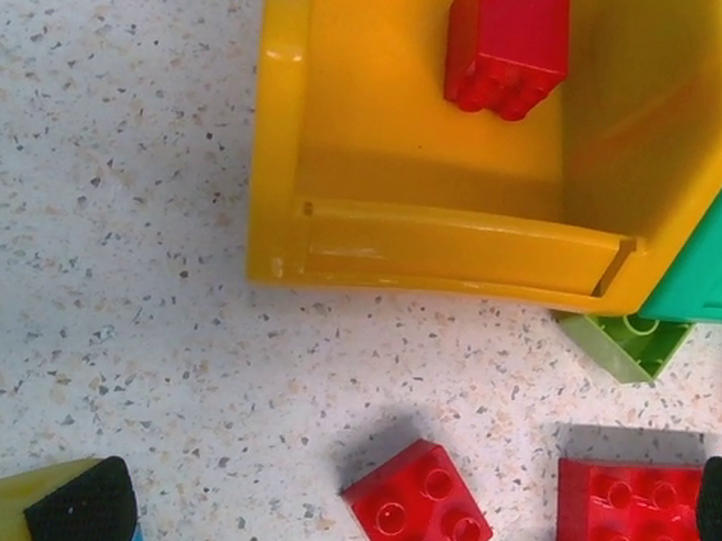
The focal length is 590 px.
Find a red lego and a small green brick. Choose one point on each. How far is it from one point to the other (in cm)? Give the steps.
Red lego: pixel (507, 56), depth ~ 18.5 cm
Small green brick: pixel (631, 346), depth ~ 19.4 cm
Difference across the image ~ 10.2 cm
Depth difference = 19.4 - 18.5 = 0.9 cm
Straight-line distance = sqrt(difference across the image**2 + depth difference**2) = sqrt(10.2**2 + 0.9**2) = 10.2 cm
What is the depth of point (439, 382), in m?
0.195
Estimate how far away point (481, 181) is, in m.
0.209
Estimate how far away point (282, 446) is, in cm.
17.9
